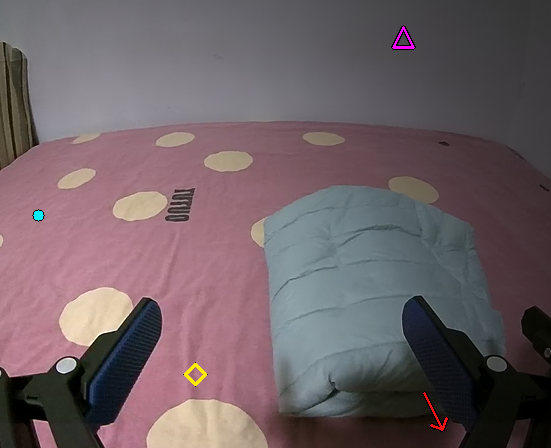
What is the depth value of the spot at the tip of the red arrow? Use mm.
195 mm.
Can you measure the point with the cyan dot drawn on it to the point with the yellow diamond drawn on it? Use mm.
487 mm.
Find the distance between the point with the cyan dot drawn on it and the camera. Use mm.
474 mm.
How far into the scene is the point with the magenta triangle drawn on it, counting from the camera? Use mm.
721 mm.
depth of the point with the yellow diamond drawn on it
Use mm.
257 mm.
